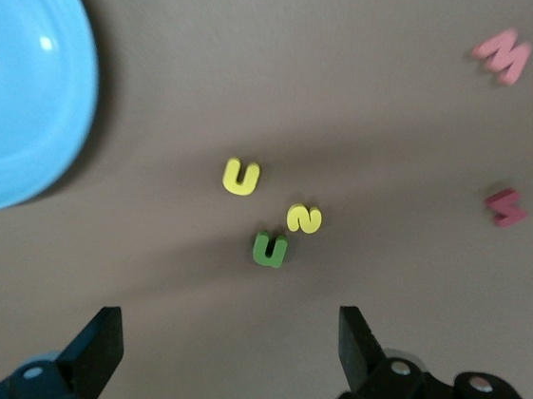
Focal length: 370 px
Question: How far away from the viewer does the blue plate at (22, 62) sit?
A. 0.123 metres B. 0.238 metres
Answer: B.

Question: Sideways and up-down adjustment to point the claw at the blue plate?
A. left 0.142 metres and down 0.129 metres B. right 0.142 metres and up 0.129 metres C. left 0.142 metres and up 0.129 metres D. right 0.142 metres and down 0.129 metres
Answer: C.

